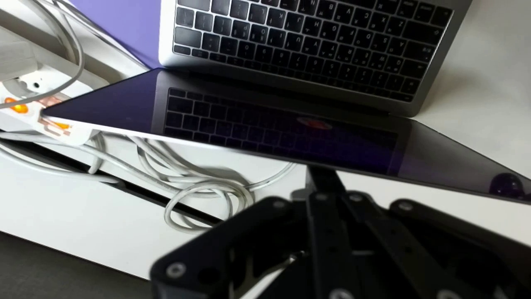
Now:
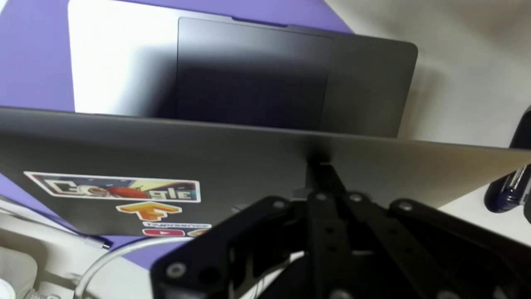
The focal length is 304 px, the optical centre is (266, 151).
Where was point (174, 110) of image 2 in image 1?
out of view
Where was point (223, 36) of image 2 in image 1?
out of view
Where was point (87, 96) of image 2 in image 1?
out of view
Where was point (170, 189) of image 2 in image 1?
out of view
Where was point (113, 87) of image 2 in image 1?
out of view
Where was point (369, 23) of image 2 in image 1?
out of view
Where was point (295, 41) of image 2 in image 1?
out of view
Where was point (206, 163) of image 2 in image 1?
out of view
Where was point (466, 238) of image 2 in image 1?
on the gripper
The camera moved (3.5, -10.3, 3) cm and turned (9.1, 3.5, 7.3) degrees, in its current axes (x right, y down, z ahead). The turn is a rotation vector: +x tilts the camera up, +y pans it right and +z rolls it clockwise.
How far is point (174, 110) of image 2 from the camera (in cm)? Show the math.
Same point in image 1: out of view, so can't triangulate
Depth ≈ 27.7 cm
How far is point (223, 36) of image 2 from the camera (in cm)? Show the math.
Same point in image 1: out of view, so can't triangulate
Depth ≈ 26.3 cm
